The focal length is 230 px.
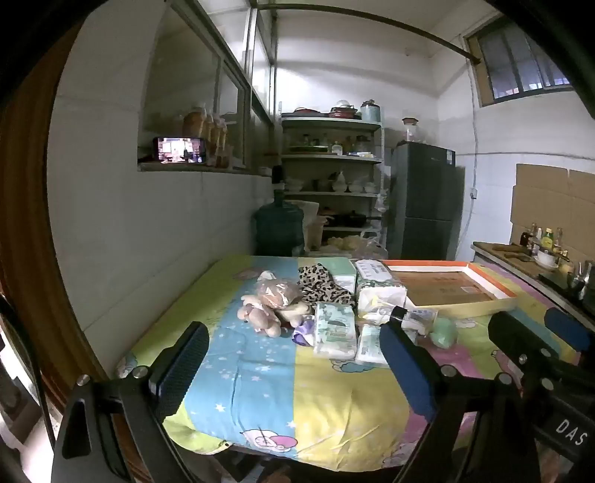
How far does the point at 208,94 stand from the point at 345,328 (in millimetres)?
889

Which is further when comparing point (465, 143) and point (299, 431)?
point (465, 143)

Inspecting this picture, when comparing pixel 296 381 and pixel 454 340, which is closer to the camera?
pixel 296 381

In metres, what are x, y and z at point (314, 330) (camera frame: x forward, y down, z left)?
(0.287, 0.093, -0.024)

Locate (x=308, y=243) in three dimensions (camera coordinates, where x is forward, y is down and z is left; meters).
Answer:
(1.642, -0.109, -0.088)

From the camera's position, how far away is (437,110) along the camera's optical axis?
1.97 m

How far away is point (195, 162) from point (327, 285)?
1.366ft

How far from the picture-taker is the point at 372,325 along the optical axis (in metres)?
0.28

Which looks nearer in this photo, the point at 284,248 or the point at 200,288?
the point at 200,288

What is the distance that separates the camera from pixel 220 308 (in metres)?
0.40

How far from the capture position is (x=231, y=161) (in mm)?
757

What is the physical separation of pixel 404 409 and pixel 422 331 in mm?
107

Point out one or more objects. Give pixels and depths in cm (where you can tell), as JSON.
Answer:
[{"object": "leopard-print cloth", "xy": [324, 286], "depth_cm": 34.8}, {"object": "colourful sheet", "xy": [268, 375], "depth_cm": 24.7}, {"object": "water jug", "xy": [279, 226]}, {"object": "shallow orange-rimmed box", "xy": [495, 297]}, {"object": "larger white pack", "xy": [379, 292], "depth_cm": 35.2}, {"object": "plush toy", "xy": [262, 316], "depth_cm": 29.2}]

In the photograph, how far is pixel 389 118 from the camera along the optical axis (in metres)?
2.08

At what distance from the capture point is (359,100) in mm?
2037

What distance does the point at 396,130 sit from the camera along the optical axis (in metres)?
2.12

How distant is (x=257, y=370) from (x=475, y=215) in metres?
2.35

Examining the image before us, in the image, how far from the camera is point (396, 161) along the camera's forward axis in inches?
78.35
